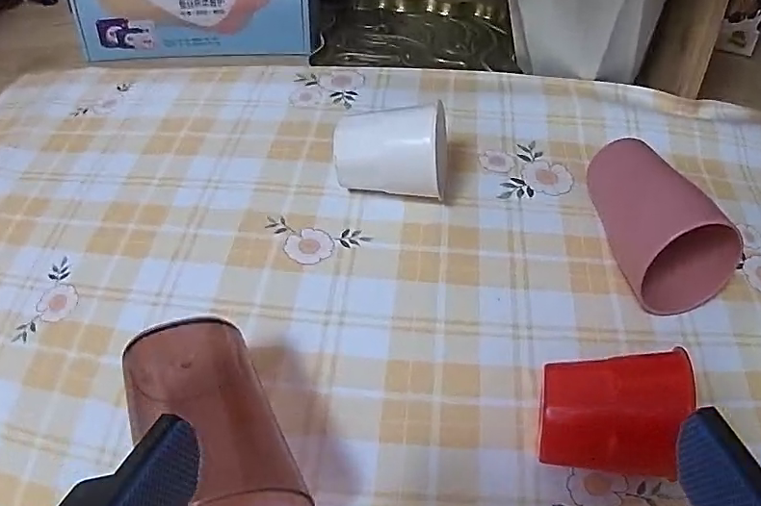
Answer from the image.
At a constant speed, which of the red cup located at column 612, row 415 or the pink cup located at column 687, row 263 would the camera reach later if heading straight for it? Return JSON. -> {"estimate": "the pink cup"}
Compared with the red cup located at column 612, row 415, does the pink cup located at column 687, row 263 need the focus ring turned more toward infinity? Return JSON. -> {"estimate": "yes"}
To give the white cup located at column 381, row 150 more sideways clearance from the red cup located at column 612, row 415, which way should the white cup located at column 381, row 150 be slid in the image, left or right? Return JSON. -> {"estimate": "left"}
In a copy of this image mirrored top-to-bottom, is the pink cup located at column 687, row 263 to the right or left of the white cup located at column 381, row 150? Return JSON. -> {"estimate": "right"}
